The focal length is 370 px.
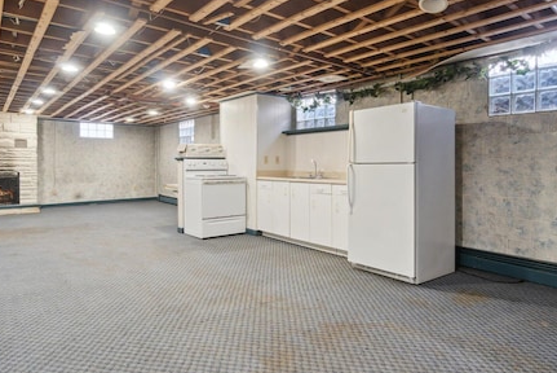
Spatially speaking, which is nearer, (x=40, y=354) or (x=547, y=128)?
(x=40, y=354)

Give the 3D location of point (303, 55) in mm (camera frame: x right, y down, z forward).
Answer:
(276, -1503, 4131)

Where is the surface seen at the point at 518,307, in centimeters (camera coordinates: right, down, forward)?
(202, 101, 318)

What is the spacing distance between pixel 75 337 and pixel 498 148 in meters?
4.41

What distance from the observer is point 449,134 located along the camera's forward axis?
4.12m

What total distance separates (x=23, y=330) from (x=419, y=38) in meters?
4.25

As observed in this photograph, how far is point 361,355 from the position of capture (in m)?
2.35

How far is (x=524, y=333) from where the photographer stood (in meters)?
2.69

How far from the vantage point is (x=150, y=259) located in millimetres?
4548

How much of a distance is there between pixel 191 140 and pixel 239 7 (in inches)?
293

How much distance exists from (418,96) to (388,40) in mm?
1260

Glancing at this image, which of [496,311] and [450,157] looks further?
[450,157]

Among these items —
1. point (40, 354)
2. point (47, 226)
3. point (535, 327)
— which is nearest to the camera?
point (40, 354)

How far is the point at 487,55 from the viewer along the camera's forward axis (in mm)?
4010

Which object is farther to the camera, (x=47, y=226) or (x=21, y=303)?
(x=47, y=226)

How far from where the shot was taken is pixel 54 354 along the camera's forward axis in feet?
7.52

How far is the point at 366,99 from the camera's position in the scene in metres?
5.51

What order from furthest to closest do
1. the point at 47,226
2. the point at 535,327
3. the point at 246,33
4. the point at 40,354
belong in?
the point at 47,226, the point at 246,33, the point at 535,327, the point at 40,354

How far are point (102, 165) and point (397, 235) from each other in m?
9.35

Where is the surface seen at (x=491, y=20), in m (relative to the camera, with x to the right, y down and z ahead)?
(1.84, -1.44, 3.15)

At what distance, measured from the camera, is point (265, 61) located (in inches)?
167

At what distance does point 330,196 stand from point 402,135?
145 centimetres

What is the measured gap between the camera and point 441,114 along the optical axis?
4006mm
